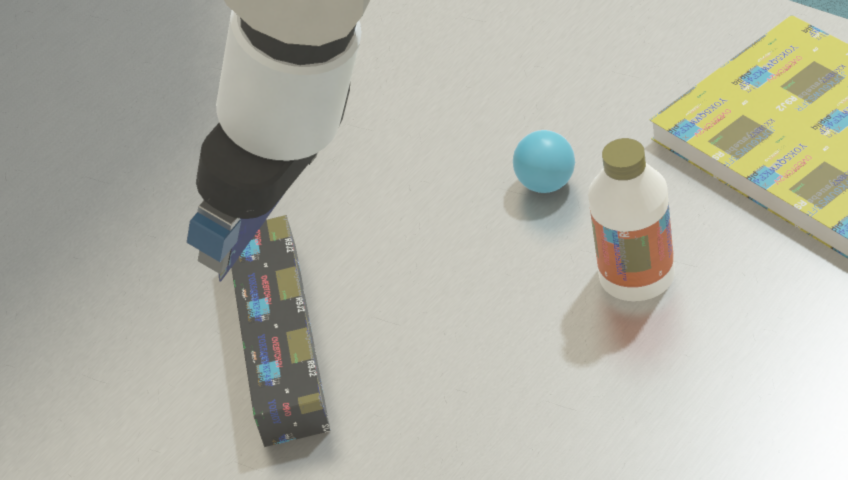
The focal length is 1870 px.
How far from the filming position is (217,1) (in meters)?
1.721

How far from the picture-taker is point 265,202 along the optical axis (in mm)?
1054

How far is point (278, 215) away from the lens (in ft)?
4.941

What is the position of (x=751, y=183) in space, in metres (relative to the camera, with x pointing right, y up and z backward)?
(0.249, 0.043, -1.423)

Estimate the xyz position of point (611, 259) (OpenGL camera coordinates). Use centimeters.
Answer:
(13.6, -1.4, -135.6)

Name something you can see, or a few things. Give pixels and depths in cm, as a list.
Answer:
- ball (543, 161): 144.1 cm

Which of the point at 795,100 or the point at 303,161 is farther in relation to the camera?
the point at 795,100

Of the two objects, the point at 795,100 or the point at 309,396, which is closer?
the point at 309,396

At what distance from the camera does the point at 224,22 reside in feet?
5.569

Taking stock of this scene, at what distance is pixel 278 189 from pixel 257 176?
20 mm

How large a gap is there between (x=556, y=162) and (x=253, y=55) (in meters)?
0.493

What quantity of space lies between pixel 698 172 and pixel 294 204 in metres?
0.324

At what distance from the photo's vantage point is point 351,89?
63.09 inches

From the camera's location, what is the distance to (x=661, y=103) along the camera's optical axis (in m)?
1.528

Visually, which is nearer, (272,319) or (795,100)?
(272,319)

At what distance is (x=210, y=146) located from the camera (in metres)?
1.048

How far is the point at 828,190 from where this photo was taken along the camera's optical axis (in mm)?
1398

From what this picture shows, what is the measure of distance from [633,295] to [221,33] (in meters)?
0.511
